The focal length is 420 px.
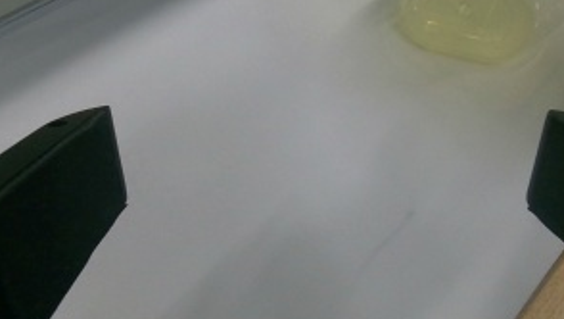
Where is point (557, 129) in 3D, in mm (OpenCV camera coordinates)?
(51, -5, 75)

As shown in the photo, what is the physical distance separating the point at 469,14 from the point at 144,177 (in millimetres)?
163

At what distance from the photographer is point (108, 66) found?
7.19 inches

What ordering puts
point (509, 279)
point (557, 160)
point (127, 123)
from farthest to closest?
point (127, 123) > point (509, 279) > point (557, 160)

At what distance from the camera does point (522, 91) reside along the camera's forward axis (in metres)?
0.174

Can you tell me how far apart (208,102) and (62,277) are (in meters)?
0.109

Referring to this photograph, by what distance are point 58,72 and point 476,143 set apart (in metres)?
0.179

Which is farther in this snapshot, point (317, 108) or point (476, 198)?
point (317, 108)

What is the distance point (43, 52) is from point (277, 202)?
5.09 inches

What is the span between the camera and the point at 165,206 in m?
0.149

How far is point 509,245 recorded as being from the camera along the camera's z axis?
0.141m

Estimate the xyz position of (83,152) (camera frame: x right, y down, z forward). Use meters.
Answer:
(-0.037, -0.001, 0.078)

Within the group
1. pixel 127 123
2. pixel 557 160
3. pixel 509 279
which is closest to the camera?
pixel 557 160

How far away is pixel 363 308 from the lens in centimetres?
13.2

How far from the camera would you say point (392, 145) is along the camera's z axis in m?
0.161

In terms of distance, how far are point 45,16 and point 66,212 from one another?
0.166 meters

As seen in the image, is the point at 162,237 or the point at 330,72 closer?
the point at 162,237

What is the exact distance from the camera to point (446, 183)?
6.02 inches

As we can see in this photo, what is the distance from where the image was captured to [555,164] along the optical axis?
7.5 cm

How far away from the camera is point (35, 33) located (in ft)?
0.633

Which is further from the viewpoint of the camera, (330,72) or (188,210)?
(330,72)

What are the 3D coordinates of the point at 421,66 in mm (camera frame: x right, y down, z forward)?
(62, -42, 182)

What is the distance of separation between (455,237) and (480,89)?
7.1 cm
